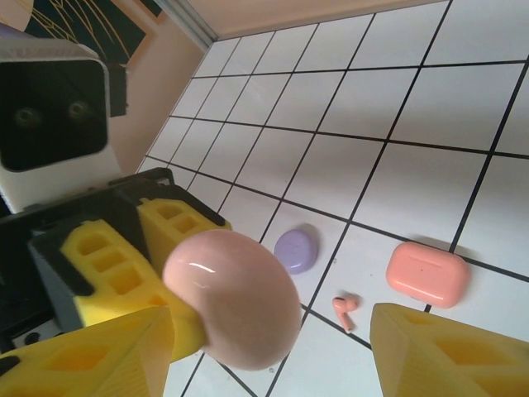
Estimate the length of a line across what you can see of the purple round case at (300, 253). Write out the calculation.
Physical size ≈ 4.8 cm
Edge pixels: (284, 233), (311, 267)
Size in the image = √((311 − 284)² + (267 − 233)²) = 43 px
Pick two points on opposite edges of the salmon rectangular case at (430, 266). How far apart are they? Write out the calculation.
Physical size ≈ 4.3 cm
Edge pixels: (419, 300), (436, 249)
Size in the image = √((436 − 419)² + (300 − 249)²) = 54 px
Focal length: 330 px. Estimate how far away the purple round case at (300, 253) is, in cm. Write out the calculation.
Depth = focal length × physical size ÷ size in the image = 330 × 4.8 ÷ 43 = 36.8 cm
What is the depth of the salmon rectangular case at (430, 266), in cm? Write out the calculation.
Depth = focal length × physical size ÷ size in the image = 330 × 4.3 ÷ 54 = 26.3 cm
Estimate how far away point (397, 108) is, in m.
0.368
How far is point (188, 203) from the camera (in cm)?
15.2
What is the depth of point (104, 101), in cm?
13.6
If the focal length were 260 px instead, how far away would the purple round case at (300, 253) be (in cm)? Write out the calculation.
Depth = focal length × physical size ÷ size in the image = 260 × 4.8 ÷ 43 = 29.0 cm
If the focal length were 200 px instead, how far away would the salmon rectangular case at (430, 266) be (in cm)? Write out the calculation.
Depth = focal length × physical size ÷ size in the image = 200 × 4.3 ÷ 54 = 15.9 cm
